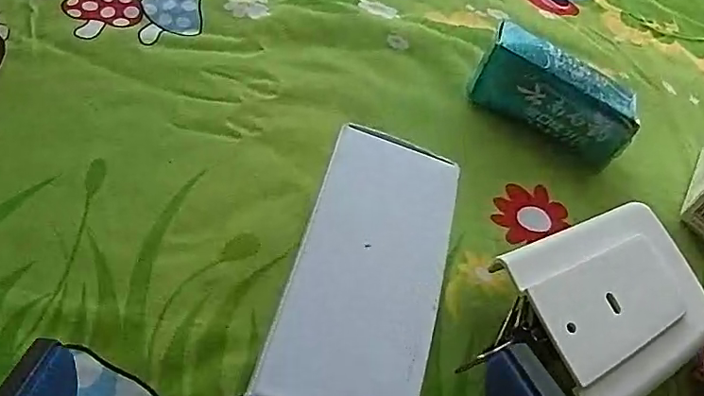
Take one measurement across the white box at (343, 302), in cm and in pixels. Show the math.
Actual span: about 3.6 cm
Edges: (288, 282), (432, 335)
Span in pixels = sqrt((432 - 288)^2 + (335 - 282)^2) = 153 px
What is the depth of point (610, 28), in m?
0.305
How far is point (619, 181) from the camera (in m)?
0.225
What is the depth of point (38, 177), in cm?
18.7
